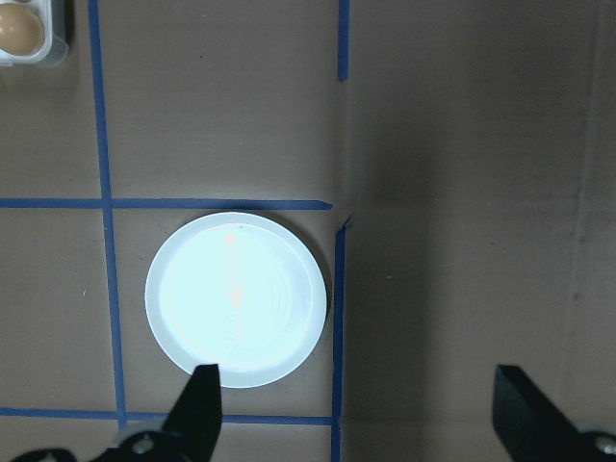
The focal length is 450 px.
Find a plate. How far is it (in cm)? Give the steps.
Pixel: (237, 297)
Edge pixels: (145, 300), (326, 300)
Apparent size = 326 - 145 = 181 px
True size: about 18.4 cm
Depth = focal length * true size / apparent size = 450 * 18.4 / 181 = 45.7 cm
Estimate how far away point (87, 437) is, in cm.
49.7
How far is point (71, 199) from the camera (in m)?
0.452
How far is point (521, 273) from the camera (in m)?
0.449
